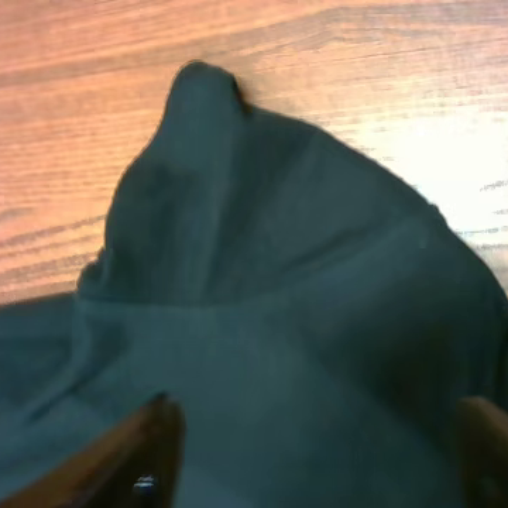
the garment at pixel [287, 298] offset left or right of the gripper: Left by 1.7 centimeters.
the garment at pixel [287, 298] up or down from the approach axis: Down.
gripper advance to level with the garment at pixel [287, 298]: 15.0 centimeters.
